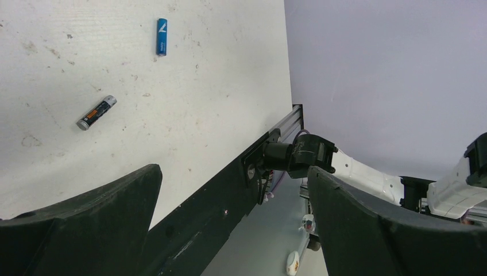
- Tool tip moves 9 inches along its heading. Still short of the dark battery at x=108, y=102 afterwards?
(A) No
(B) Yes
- A
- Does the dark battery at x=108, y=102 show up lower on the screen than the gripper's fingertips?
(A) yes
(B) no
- B
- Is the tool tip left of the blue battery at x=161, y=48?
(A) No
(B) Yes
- A
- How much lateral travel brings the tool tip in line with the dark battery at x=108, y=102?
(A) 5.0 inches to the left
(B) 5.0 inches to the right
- A
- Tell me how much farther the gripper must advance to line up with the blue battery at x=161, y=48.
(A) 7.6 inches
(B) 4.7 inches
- A
